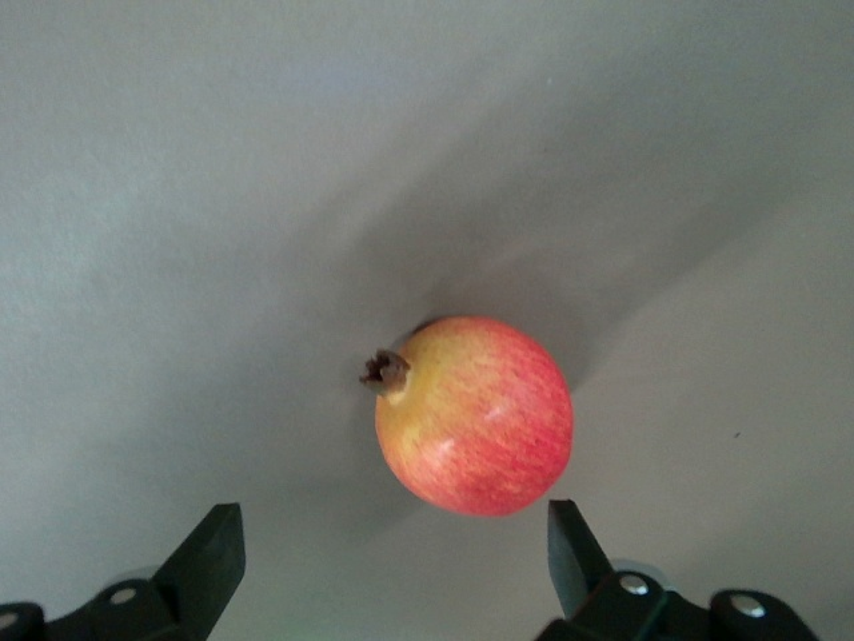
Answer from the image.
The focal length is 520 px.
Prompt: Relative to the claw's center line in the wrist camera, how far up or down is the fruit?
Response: 3.3 cm up.

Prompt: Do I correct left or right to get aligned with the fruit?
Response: Right.

